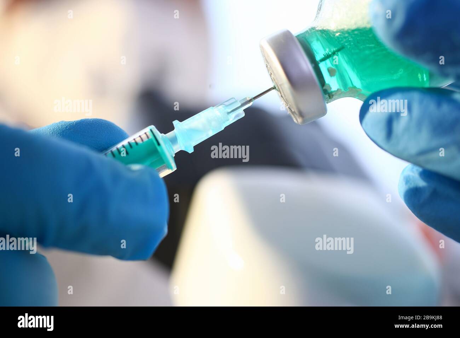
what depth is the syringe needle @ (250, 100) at I'd estimate 0.109 m.
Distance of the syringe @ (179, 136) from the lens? It's 0.106 m away.
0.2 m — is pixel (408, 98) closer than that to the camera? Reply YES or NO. YES
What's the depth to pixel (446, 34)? 0.092 m or so.
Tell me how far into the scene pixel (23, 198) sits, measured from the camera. Looks like 0.087 m.
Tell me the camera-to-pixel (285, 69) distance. It's about 0.096 m away.
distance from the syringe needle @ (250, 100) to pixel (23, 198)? 0.053 m
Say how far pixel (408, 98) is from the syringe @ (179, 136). 0.050 m
